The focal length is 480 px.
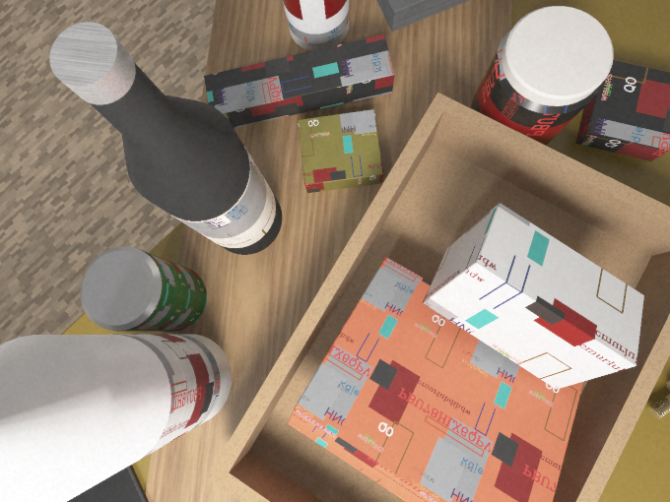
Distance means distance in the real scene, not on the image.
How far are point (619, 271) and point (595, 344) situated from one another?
6.71 inches

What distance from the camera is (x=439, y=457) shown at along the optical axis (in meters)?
0.348

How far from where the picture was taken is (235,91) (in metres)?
0.479

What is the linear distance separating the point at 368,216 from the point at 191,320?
19.8cm

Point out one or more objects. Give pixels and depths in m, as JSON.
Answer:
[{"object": "box", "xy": [340, 151], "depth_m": 0.472}]

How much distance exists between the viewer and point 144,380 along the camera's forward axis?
28.3cm

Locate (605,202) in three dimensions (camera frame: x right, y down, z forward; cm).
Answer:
(23.3, -4.2, 42.2)

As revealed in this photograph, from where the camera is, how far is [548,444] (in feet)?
1.202

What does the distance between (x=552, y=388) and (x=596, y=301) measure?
8.8 centimetres

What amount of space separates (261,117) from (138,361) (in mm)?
301

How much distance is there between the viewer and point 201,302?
1.517 feet

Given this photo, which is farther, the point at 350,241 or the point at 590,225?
the point at 590,225

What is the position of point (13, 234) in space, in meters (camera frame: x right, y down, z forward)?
(-0.988, -0.050, 1.434)

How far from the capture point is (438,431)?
0.357 meters

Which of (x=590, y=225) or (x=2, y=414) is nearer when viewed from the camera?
(x=2, y=414)

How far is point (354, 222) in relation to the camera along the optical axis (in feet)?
1.603

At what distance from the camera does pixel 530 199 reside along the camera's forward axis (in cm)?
48.1
